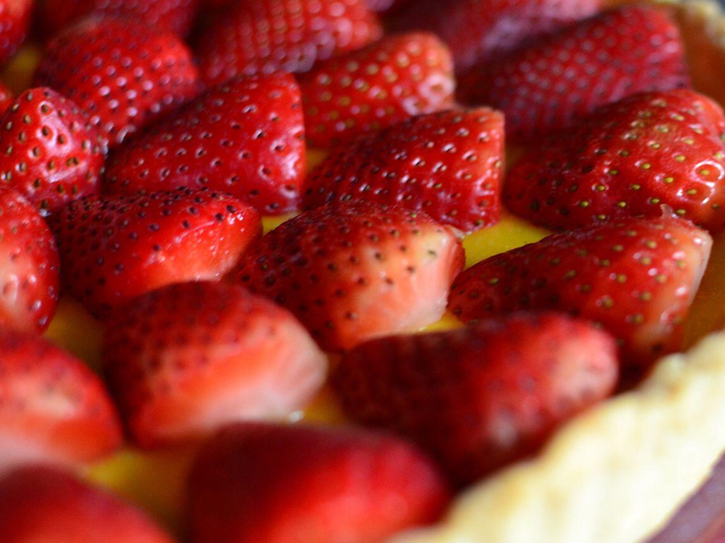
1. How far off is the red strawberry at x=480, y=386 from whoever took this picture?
Looks like 21.6 cm.
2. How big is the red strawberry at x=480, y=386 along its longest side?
Roughly 3.6 cm at its longest.
